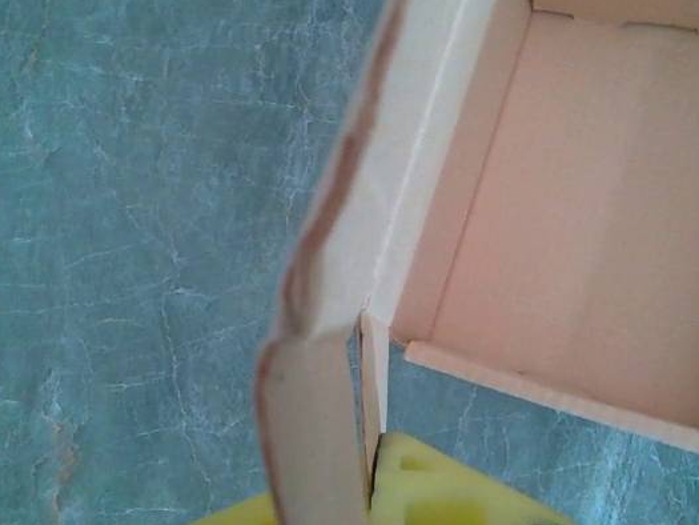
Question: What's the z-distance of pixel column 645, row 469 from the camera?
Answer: 20 centimetres.

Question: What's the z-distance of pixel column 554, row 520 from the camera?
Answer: 6 centimetres.

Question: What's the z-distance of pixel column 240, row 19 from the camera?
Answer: 21 centimetres.

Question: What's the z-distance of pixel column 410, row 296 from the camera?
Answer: 20 centimetres.

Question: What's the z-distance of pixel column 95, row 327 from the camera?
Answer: 19 centimetres.

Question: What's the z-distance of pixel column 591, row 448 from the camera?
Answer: 20 centimetres.

